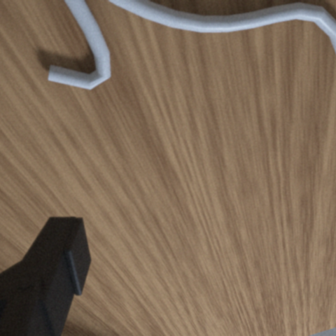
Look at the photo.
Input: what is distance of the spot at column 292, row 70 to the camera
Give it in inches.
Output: 5.8
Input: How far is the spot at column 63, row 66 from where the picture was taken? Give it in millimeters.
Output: 132
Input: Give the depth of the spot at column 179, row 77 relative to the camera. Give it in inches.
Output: 5.6
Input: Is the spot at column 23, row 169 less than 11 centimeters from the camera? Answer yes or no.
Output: no
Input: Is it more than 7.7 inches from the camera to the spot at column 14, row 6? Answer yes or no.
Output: no
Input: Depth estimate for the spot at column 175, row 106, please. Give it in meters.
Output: 0.152
